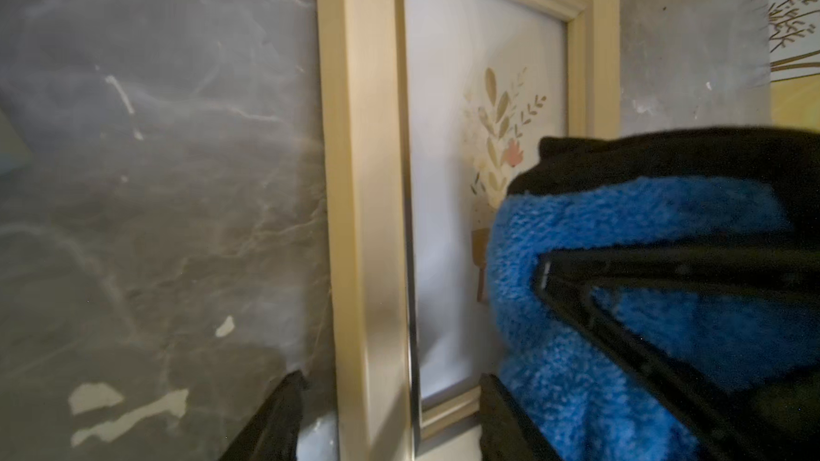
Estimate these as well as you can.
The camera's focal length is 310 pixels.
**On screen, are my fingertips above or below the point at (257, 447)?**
Above

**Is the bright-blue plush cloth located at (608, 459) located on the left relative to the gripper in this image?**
No

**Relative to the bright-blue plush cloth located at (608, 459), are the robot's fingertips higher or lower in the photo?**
Higher

